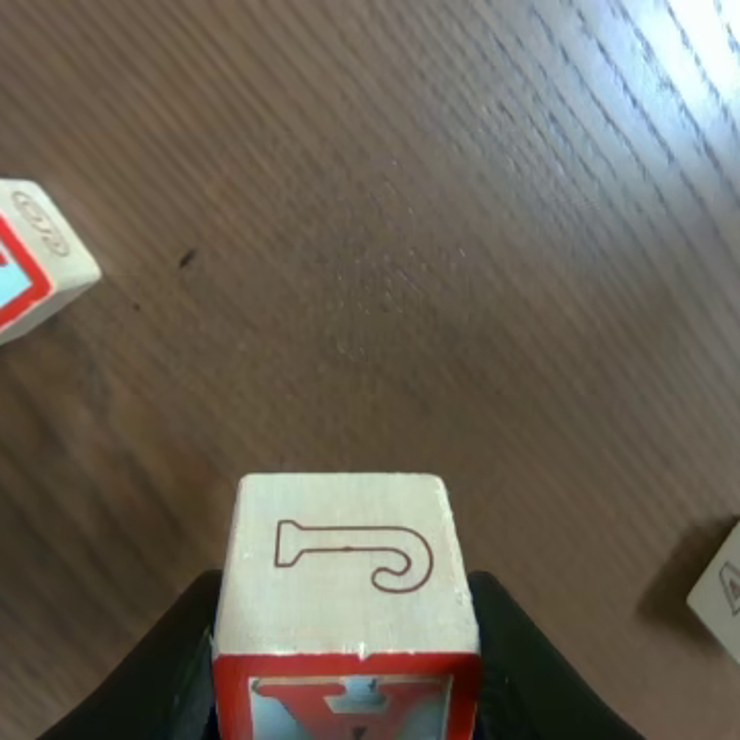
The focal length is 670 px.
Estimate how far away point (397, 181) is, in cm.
16.7
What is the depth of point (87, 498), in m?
0.189
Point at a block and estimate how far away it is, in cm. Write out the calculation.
Location: (348, 660)
Edges: (218, 606), (471, 606)
Size in the image = 471 - 218 = 253 px
Physical size: about 2.9 cm
Depth = focal length * physical size / size in the image = 670 * 2.9 / 253 = 7.7 cm
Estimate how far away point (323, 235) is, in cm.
17.1
